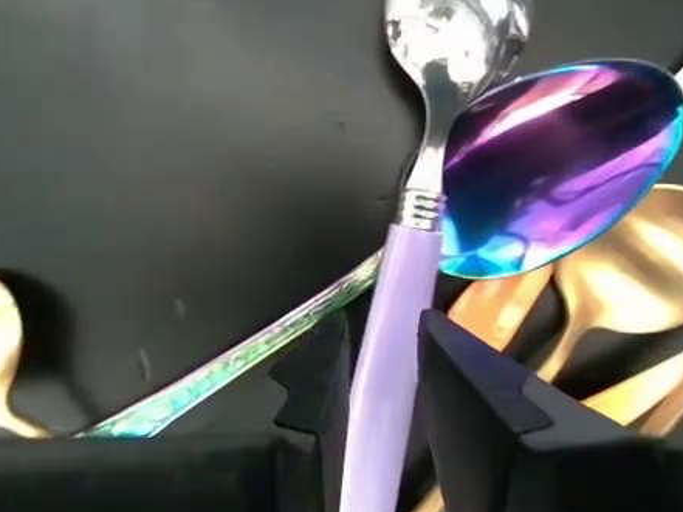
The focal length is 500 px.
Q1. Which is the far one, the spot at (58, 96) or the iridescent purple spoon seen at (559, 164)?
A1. The spot at (58, 96)

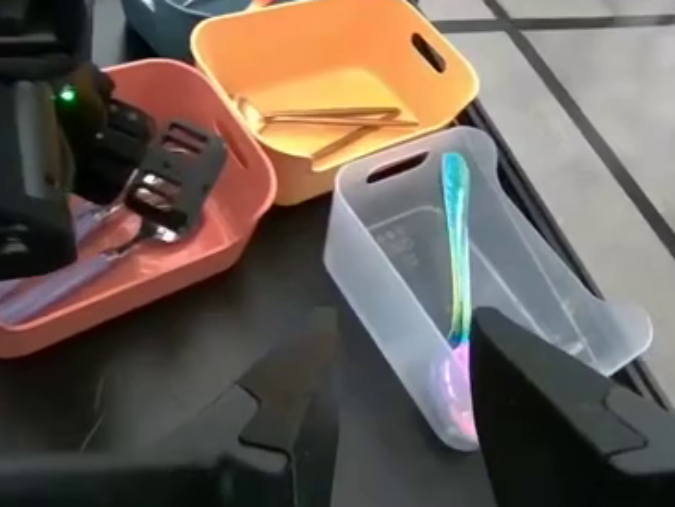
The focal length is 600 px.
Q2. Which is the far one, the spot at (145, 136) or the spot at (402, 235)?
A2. The spot at (402, 235)

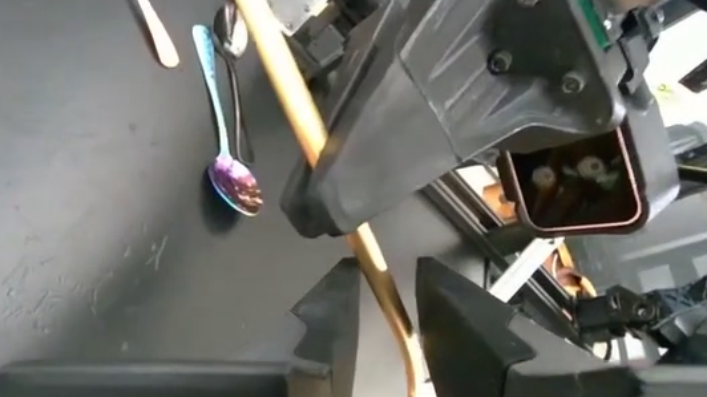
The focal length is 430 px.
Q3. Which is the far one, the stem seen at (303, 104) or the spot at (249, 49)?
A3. The spot at (249, 49)

